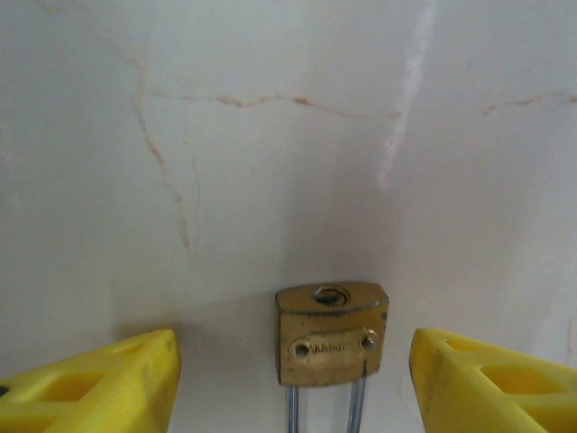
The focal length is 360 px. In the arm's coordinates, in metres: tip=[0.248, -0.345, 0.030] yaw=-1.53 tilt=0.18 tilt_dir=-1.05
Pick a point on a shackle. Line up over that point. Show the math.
Shackle: pixel (290, 410)
Going straight down, the gripper lands at: (294, 348)
Offset right in the image ~ 0.000 m
Offset up in the image ~ -0.032 m
Image right, in the arm's axes = (cos(yaw), sin(yaw)) = (cos(-1.53), sin(-1.53)) = (0.041, -0.999)
Image up, in the arm's axes = (-sin(yaw), cos(yaw)) = (0.999, 0.041)
Move = offset right * image right + offset up * image up = 0.000 * (0.041, -0.999) + (-0.032) * (0.999, 0.041) = (-0.032, -0.001) m
New position = tip + move = (0.248, -0.345) + (-0.032, -0.001) = (0.216, -0.346) m
Distance to move = sqrt((-0.032)**2 + (-0.001)**2) = 0.032 m
Lined up before the move (within 0.02 m)? 0.032 >= 0.02, so no
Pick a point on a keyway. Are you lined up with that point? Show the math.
Keyway: pixel (331, 294)
Going straight down, the gripper lands at: (294, 348)
Offset right in the image ~ 0.011 m
Offset up in the image ~ 0.012 m
Image right, in the arm's axes = (cos(yaw), sin(yaw)) = (cos(-1.53), sin(-1.53)) = (0.041, -0.999)
Image up, in the arm's axes = (-sin(yaw), cos(yaw)) = (0.999, 0.041)
Move = offset right * image right + offset up * image up = 0.011 * (0.041, -0.999) + 0.012 * (0.999, 0.041) = (0.012, -0.010) m
New position = tip + move = (0.248, -0.345) + (0.012, -0.010) = (0.260, -0.355) m
Distance to move = sqrt(0.012**2 + (-0.010)**2) = 0.016 m
Lined up (within 0.02 m)? 0.016 < 0.02, so yes
